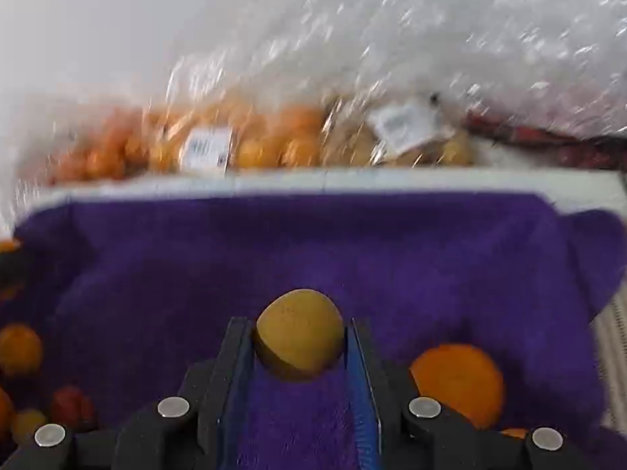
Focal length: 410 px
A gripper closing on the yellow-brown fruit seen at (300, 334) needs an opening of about 2.5cm.
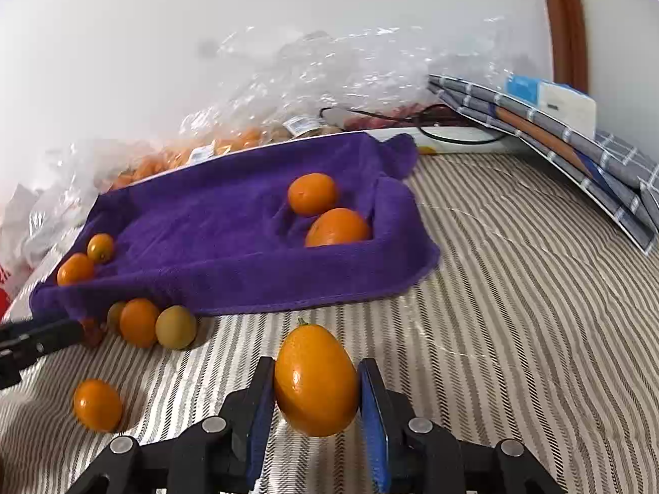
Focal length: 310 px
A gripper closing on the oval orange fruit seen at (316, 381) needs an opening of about 3.0cm.
